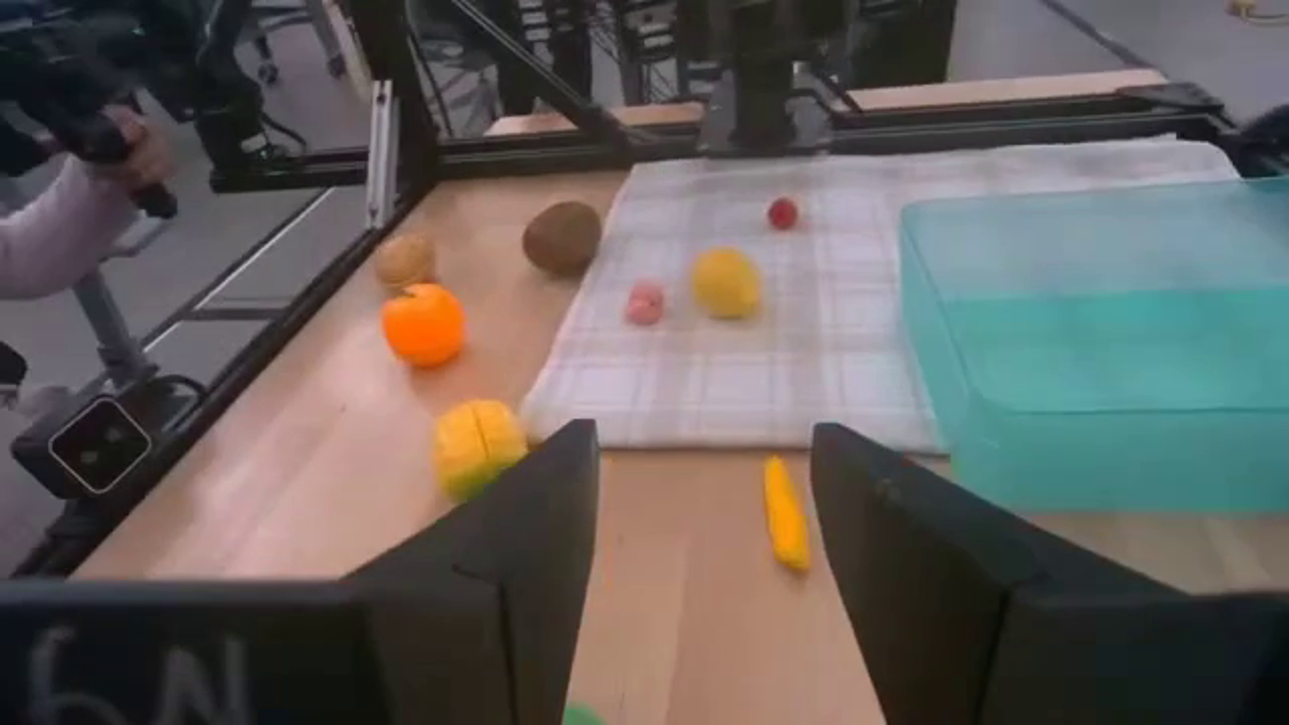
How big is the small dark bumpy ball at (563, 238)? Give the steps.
Physical size ≈ 5.7 cm
Opposite edges: (524, 238), (599, 238)
Size in the image = 599 − 524 = 75 px
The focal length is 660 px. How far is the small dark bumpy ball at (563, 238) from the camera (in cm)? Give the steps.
Depth = focal length × physical size / size in the image = 660 × 5.7 / 75 = 50.2 cm
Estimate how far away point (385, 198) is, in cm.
63.9
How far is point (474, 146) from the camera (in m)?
0.718
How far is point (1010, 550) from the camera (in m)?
0.065
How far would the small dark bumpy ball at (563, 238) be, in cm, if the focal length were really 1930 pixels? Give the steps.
Depth = focal length × physical size / size in the image = 1930 × 5.7 / 75 = 146.7 cm
